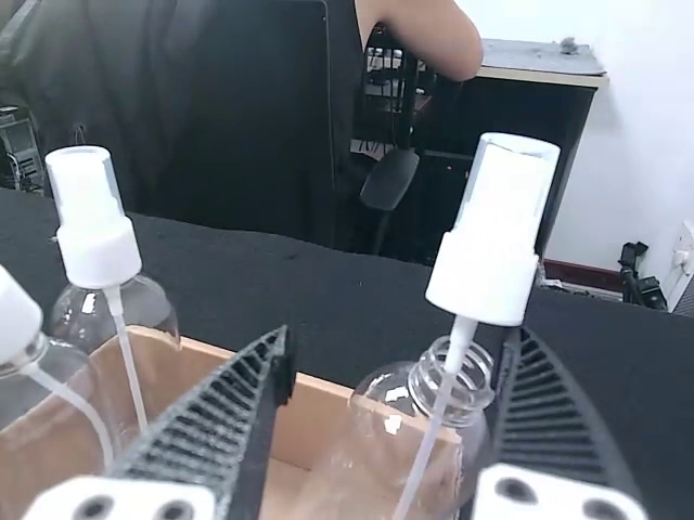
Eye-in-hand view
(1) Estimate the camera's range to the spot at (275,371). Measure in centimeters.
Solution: Around 11.3 centimeters.
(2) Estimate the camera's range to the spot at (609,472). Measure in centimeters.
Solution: Around 7.8 centimeters.
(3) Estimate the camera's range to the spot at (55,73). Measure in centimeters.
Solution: Around 45.0 centimeters.
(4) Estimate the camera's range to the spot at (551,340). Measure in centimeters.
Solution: Around 27.2 centimeters.
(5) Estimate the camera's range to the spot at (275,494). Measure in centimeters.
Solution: Around 20.3 centimeters.
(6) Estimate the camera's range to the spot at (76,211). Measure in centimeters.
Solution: Around 15.0 centimeters.
